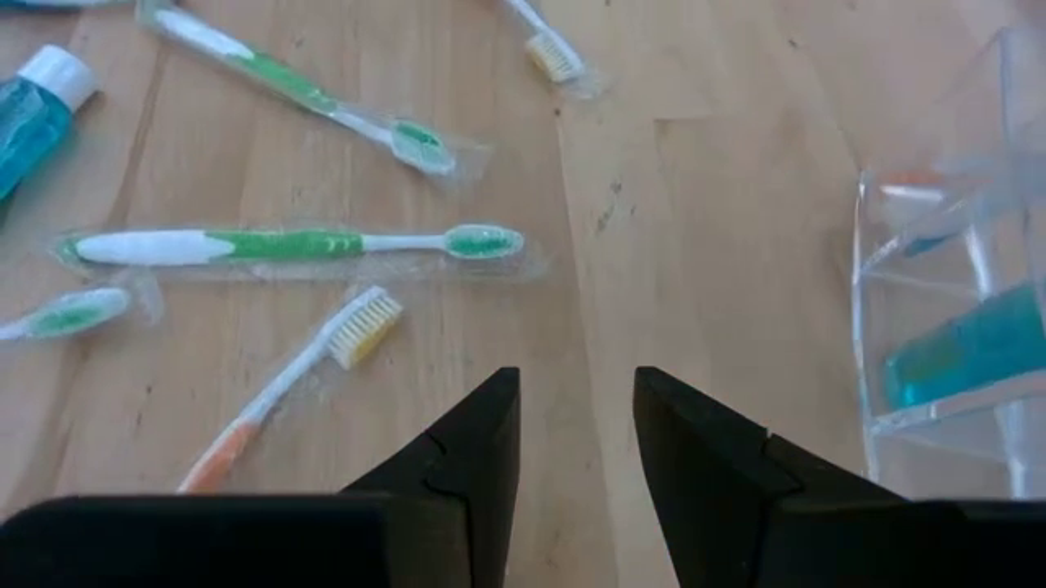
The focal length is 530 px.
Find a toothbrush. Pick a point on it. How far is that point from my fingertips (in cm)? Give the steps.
Where the fingertips would meet: pixel (577, 386), depth ≈ 10.9 cm
Toothbrush: pixel (474, 242), depth ≈ 21.0 cm
Forward = object depth - fingertip depth = 21.0 - 10.9 = 10.1 cm
Right of the fingertips ≈ -3.1 cm
Down from the fingertips ≈ -4.0 cm
Straight-line distance = sqrt(forward^2 + right^2 + down^2) = sqrt(10.1^2 + (-3.1)^2 + (-4.0)^2) = 11.3 cm
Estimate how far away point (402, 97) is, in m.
0.252
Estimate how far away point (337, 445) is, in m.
0.187
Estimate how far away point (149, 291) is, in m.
0.204
